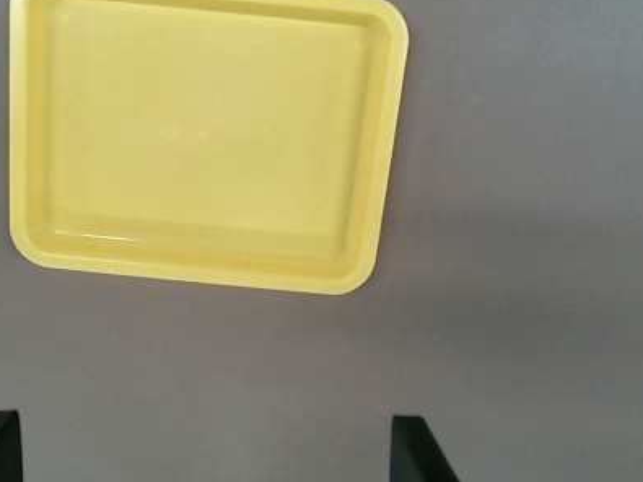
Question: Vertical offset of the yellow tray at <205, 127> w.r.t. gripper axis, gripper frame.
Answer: It's 7.7 cm up.

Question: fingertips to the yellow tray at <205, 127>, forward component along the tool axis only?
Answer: About 42.1 cm along the axis.

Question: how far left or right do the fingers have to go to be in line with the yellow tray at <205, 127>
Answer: Looks like 3.0 cm to the left.

